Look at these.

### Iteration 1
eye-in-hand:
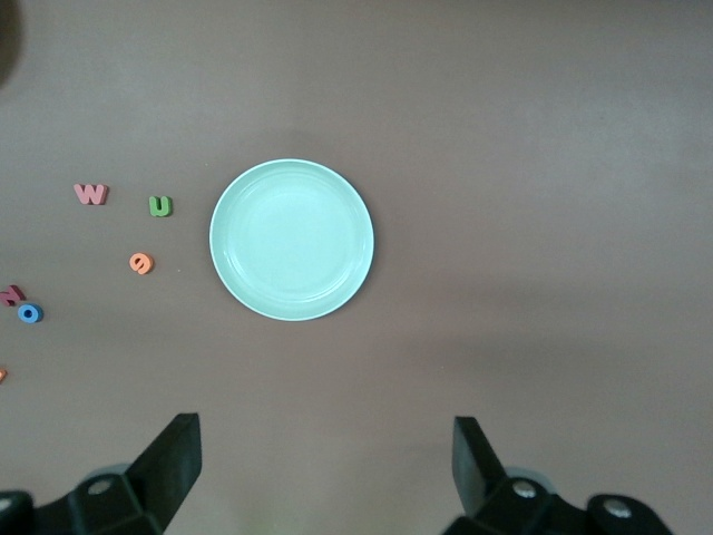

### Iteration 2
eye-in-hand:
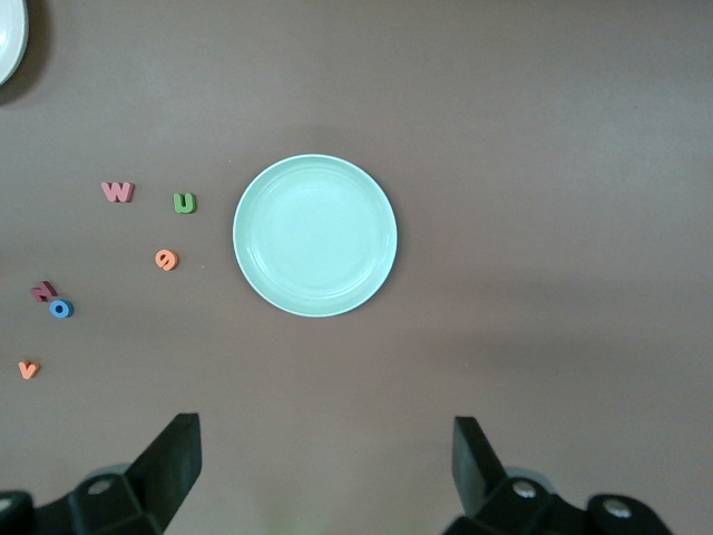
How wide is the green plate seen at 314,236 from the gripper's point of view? The green plate seen at 314,236: about 20.0 centimeters.
